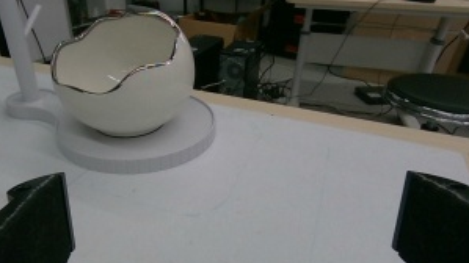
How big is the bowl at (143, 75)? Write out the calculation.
True size ≈ 12.4 cm
Opposite edges: (68, 111), (185, 38)
Size in pixels = √((185 − 68)² + (111 − 38)²) = 138 px
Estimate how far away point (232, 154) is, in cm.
33.5
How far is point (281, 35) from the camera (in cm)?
263.7
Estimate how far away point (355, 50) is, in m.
1.952
